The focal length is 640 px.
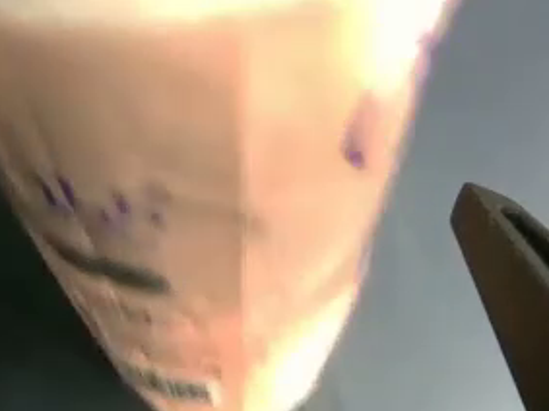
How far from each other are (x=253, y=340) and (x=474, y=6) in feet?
0.79

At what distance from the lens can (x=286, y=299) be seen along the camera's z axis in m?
0.13

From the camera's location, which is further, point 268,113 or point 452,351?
point 452,351

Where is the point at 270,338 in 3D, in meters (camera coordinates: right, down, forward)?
(-0.001, 0.030, 0.144)

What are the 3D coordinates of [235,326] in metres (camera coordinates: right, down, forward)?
(-0.008, 0.025, 0.130)

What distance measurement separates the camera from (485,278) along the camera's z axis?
120 millimetres

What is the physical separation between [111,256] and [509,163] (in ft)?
0.67

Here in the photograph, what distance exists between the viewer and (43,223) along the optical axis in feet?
0.34

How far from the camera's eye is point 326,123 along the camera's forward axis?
86 millimetres

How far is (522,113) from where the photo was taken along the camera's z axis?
28.3cm

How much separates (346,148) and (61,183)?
0.133ft

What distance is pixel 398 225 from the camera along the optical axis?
0.830 ft

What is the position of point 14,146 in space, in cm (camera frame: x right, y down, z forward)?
(-3.6, -0.8, 8.4)

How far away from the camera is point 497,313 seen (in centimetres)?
11.5

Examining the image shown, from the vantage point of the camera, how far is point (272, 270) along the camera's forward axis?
0.11m

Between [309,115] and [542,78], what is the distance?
0.790 feet

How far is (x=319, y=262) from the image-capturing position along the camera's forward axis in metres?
0.12
